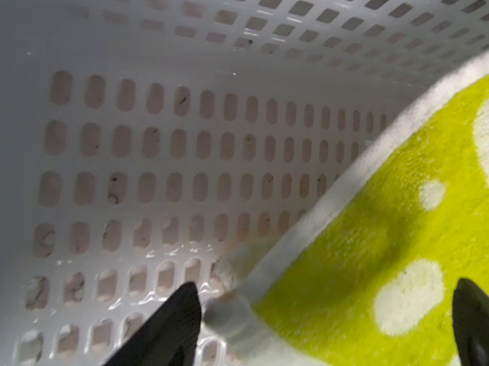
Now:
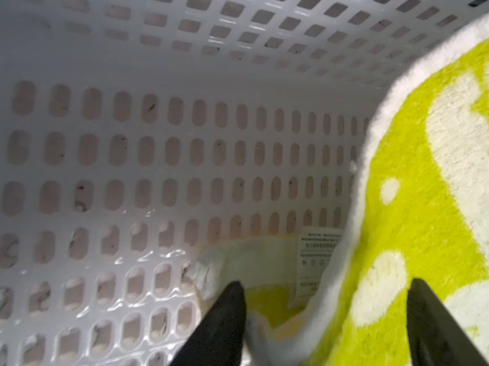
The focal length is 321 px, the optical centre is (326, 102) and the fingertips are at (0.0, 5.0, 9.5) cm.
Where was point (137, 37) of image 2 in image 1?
[173, 28]
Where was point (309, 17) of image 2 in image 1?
[349, 9]
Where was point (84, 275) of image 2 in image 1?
[117, 267]
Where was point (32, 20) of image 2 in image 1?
[71, 9]
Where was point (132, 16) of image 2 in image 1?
[170, 7]
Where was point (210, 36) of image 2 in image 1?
[246, 27]
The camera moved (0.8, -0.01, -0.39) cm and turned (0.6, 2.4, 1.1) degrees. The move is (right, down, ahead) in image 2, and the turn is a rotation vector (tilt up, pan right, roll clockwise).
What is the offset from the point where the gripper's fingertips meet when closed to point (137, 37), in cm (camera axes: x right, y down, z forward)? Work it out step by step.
Same point in image 1: (173, 28)
Lens distortion: small
Without the rotation = (173, 28) rotated by (-0.6, -2.4, -1.1) degrees = (155, 33)
Shift in x = 155 - 137 = 18 px
Pixels from centre = 155 - 326 = -171 px
Depth = (focal length · move right - pixels from centre · move ahead) / shift = (321 · 0.8 - (-171) · (-0.39)) / 18 = (256.8 - 66.69) / 18 = 190.11 / 18 = 10.6 cm
Right of the camera ≈ -6.2 cm
Down from the camera ≈ -2.0 cm
From the fingertips = (right, down, depth) - fingertips = (-6.2, -2.0, 10.6) - (0.0, 5.0, 9.5) = (-6.2, -7.0, 1.1) cm
Between the fingers? no
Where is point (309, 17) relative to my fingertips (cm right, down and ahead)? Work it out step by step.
Same point in image 1: (349, 9)
Lens distortion: small
Without the rotation = (349, 9) rotated by (-0.6, -2.4, -1.1) degrees = (334, 13)
Shift in x = 334 - 309 = 25 px
Pixels from centre = 334 - 326 = 8 px
Depth = (focal length · move right - pixels from centre · move ahead) / shift = (321 · 0.8 - 8 · (-0.39)) / 25 = (256.8 - (-3.12)) / 25 = 259.92 / 25 = 10.4 cm
Right of the camera ≈ -0.6 cm
Down from the camera ≈ -2.6 cm
From the fingertips = (right, down, depth) - fingertips = (-0.6, -2.6, 10.4) - (0.0, 5.0, 9.5) = (-0.6, -7.6, 0.9) cm
Between the fingers? no
